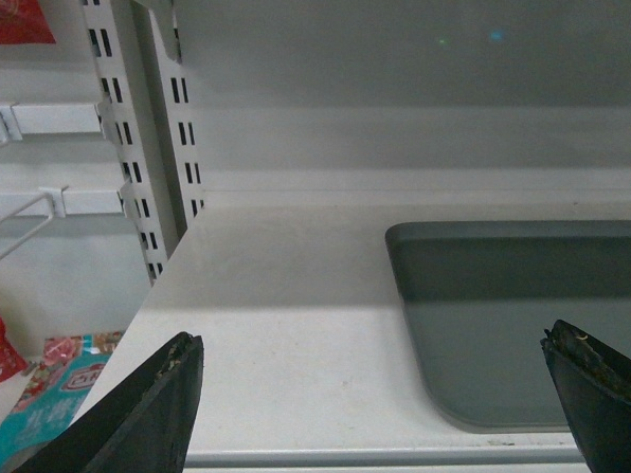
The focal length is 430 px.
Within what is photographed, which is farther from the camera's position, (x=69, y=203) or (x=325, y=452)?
(x=69, y=203)

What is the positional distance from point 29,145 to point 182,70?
19.9 centimetres

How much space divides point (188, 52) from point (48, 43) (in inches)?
5.04

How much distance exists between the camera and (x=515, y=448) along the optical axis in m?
0.24

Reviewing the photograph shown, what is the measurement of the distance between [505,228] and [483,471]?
0.958 ft

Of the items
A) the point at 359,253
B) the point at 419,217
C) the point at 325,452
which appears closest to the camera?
the point at 325,452

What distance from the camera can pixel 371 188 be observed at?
0.54 m

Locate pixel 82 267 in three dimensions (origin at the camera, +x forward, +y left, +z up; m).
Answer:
(0.589, 0.316, -0.042)

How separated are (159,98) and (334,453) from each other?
0.43m

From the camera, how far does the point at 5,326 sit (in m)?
0.62

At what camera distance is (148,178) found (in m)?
0.54

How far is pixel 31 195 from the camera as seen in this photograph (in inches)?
20.62

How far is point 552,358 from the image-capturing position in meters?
0.10

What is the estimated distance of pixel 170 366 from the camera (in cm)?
8.4

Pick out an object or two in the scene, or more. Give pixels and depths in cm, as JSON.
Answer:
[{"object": "white slotted upright post", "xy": [133, 142], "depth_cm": 51.8}]

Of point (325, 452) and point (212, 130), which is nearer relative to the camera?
point (325, 452)

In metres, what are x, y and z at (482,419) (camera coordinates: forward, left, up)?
(0.253, -0.101, -0.112)

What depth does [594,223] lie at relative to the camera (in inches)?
18.18
